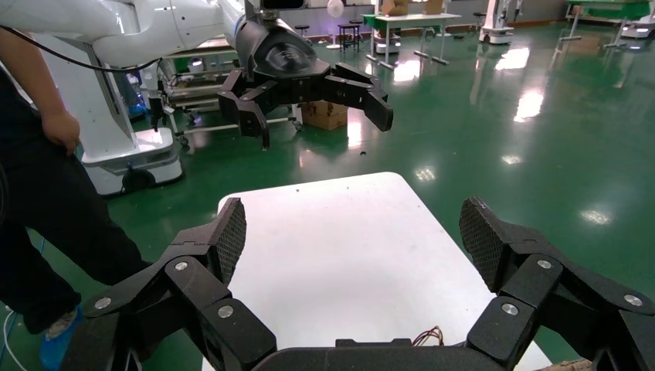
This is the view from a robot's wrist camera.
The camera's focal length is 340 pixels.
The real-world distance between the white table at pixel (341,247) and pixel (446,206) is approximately 1.11m.
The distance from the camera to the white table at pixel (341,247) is 0.76m.
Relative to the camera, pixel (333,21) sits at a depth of 4.70m.
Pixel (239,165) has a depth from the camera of 2.20m.
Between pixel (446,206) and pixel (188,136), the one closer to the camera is pixel (446,206).
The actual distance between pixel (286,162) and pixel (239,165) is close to 0.31m.
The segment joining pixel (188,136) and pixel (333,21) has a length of 3.07m.
